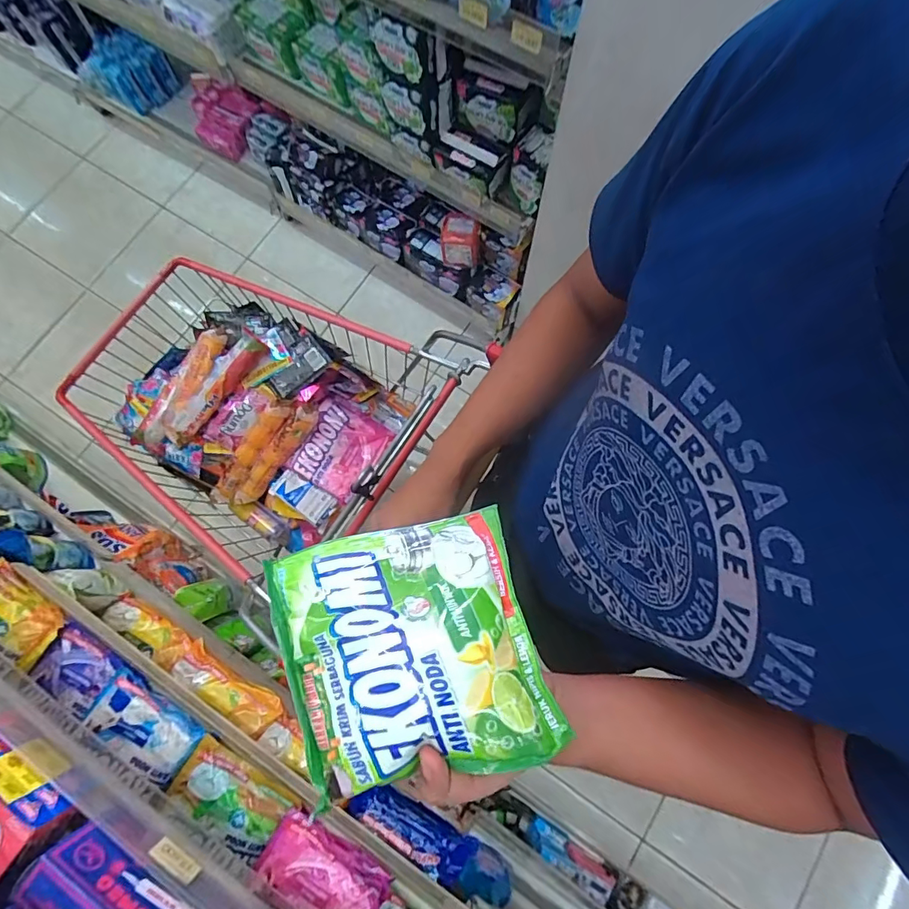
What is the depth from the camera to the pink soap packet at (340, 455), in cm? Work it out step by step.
Opposite edges: (366, 411), (318, 487)
True size across the line of sight ≈ 15.9 cm
Size in the image = sqrt((366 - 318)^2 + (487 - 411)^2) = 90 px
Focal length ≈ 470 px
Depth = focal length * true size / size in the image = 470 * 15.9 / 90 = 83.0 cm
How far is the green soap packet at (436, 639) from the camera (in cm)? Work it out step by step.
Opposite edges: (413, 525), (476, 775)
True size across the line of sight ≈ 16.6 cm
Size in the image = sqrt((476 - 413)^2 + (775 - 525)^2) = 258 px
Depth = focal length * true size / size in the image = 470 * 16.6 / 258 = 30.2 cm
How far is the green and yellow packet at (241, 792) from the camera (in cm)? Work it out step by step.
Opposite edges: (183, 764), (274, 832)
True size across the line of sight ≈ 16.0 cm
Size in the image = sqrt((274 - 183)^2 + (832 - 764)^2) = 114 px
Depth = focal length * true size / size in the image = 470 * 16.0 / 114 = 66.0 cm
